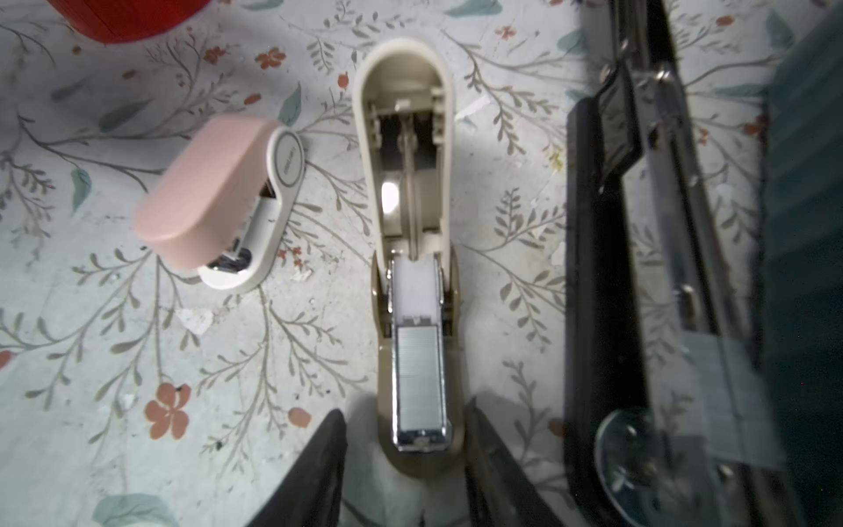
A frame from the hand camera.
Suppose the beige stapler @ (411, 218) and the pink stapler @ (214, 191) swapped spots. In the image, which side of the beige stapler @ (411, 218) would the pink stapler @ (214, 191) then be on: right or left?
right
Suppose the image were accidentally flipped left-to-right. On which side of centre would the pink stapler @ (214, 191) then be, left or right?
right
